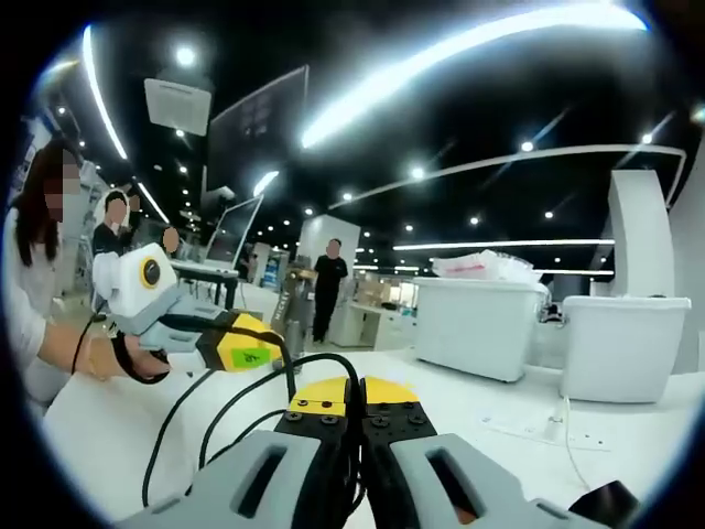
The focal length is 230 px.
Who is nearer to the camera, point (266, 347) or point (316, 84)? point (266, 347)
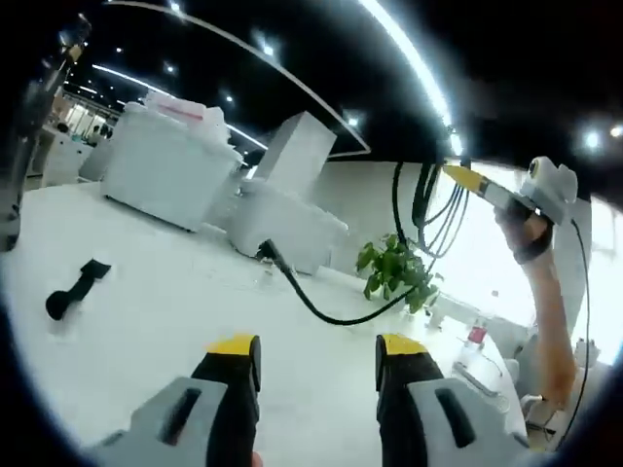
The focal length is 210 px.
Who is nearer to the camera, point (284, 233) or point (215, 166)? point (215, 166)
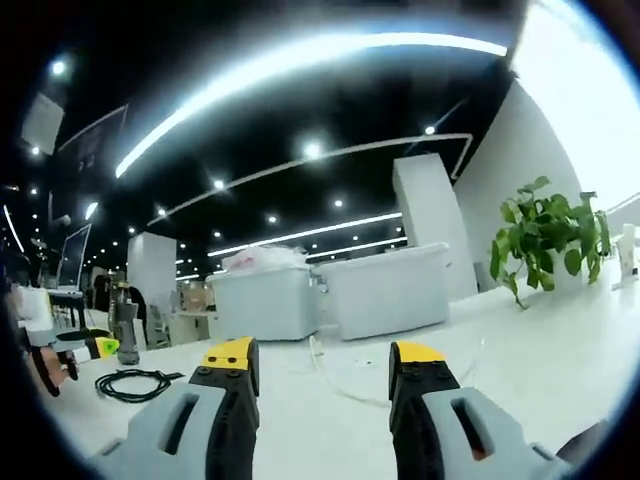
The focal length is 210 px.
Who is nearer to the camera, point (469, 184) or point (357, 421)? point (357, 421)
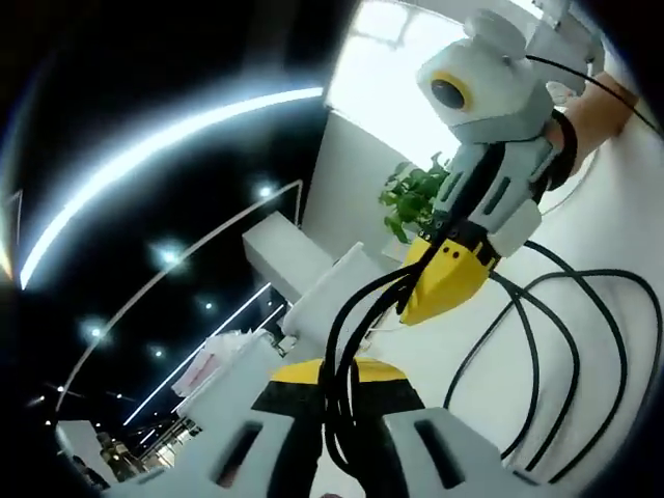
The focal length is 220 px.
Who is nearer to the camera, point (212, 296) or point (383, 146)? point (383, 146)
